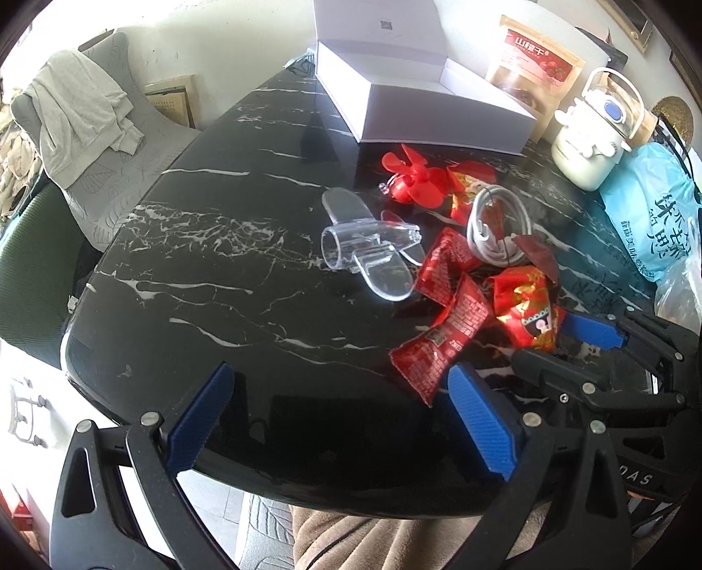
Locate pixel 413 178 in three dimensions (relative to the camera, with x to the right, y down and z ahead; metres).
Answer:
(0.046, -0.068, 0.163)

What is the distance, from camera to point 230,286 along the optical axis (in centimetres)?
14.0

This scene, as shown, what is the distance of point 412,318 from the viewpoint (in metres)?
0.142

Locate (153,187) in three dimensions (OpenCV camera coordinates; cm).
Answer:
(-15.8, -7.9, 17.5)

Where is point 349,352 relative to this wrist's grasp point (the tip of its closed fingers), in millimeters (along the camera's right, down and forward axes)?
(4, -1, -1)

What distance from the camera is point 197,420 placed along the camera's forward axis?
7.6 centimetres

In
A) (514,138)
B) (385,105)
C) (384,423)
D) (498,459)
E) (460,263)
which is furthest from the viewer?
(514,138)

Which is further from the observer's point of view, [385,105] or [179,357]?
[385,105]

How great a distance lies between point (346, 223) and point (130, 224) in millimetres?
164

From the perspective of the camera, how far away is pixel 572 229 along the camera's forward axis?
207 millimetres

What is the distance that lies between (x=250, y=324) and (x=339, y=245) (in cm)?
6.0

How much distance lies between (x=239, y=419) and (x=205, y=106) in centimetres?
95.1

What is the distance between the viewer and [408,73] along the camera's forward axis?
1.100 feet

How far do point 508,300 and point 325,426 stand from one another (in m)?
0.110

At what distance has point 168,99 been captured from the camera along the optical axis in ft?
2.004

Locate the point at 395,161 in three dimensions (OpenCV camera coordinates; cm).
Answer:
(3.4, -7.9, 16.1)

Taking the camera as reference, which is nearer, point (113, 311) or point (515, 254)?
point (113, 311)

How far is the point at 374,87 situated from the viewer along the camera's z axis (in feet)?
0.560

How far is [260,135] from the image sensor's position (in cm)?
21.5

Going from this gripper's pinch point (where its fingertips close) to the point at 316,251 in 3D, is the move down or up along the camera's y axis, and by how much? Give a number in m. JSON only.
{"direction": "up", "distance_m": 0.053}

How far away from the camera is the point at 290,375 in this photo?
0.121 metres

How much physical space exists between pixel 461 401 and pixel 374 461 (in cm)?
4.9

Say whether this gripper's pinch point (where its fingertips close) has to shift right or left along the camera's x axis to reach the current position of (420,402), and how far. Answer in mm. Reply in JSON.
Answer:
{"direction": "right", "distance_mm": 38}

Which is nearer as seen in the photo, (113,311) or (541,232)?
(113,311)

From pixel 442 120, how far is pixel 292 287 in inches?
8.19

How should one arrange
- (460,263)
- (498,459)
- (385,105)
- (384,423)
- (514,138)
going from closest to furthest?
(498,459) → (384,423) → (460,263) → (385,105) → (514,138)

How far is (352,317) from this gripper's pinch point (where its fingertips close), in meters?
0.020
